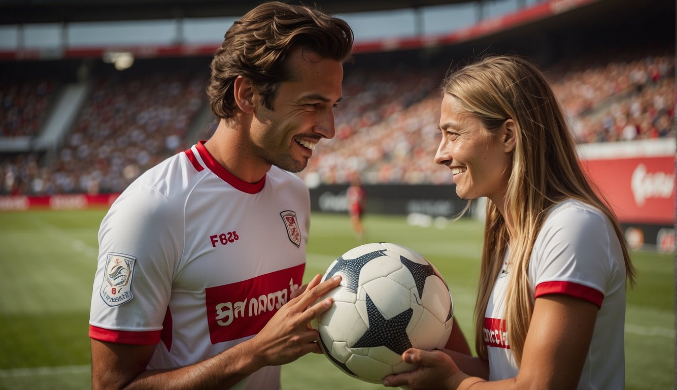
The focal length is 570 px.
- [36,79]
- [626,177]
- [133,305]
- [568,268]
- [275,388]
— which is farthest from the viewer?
[36,79]

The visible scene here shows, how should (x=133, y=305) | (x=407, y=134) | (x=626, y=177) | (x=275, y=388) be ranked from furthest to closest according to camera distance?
1. (x=407, y=134)
2. (x=626, y=177)
3. (x=275, y=388)
4. (x=133, y=305)

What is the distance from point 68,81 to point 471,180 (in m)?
47.3

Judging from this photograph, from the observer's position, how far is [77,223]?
23141 mm

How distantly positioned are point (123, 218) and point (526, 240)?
151cm

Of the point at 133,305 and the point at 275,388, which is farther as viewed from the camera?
the point at 275,388

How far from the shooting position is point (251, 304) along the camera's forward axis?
251 centimetres

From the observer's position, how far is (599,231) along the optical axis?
1.87 metres

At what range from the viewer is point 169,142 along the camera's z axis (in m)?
39.7

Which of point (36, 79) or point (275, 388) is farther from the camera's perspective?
point (36, 79)

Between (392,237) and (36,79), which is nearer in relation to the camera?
(392,237)

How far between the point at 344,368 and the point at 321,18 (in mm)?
1513

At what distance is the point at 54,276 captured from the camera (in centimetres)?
1123

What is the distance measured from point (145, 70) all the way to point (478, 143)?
45.3 metres

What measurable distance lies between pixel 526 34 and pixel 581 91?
7.28m

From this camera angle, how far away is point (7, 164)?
126 feet

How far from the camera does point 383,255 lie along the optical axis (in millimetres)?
2367

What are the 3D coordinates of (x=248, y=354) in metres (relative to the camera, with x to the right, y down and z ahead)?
(-0.34, 0.60, 2.16)

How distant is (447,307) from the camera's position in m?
2.34

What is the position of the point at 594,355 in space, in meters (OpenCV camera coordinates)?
(0.89, 0.56, 1.97)

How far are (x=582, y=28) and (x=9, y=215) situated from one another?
30813 millimetres

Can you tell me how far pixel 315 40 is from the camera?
2.47 meters

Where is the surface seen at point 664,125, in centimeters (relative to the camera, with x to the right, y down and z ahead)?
(1031, -221, 1794)
